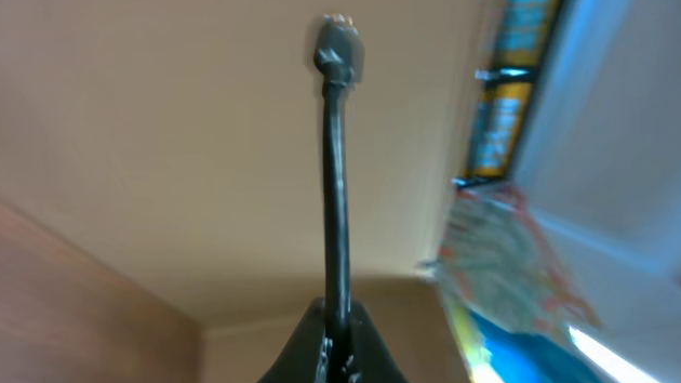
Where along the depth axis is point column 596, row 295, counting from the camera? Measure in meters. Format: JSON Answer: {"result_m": 2.3}
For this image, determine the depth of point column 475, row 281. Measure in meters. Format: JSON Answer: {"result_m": 2.4}
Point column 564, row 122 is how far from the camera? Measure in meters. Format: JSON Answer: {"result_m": 2.3}
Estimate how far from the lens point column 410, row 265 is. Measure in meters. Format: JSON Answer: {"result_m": 1.0}
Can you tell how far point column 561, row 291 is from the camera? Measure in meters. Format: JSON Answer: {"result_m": 2.3}
